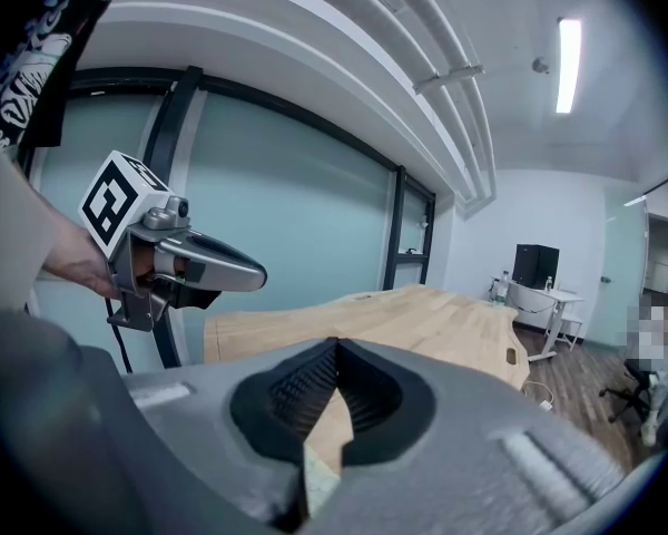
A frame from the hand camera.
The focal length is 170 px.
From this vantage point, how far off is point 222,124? about 59.8 centimeters
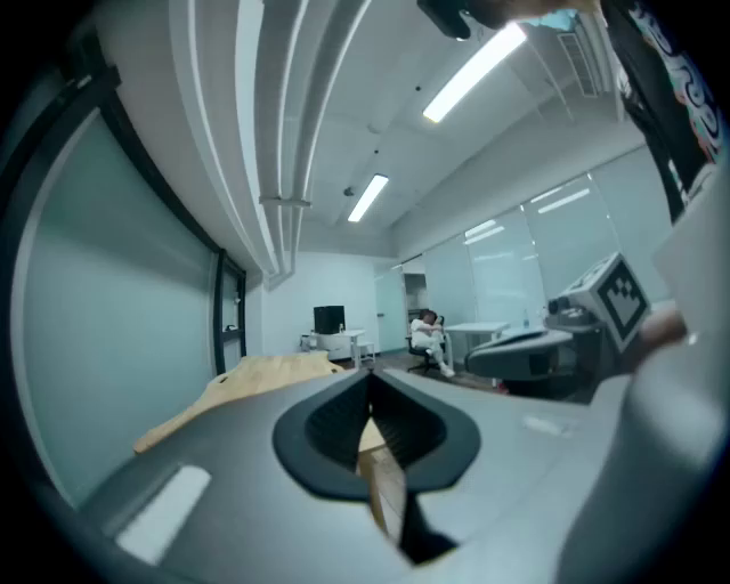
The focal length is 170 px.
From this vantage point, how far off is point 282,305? about 358.5 centimeters
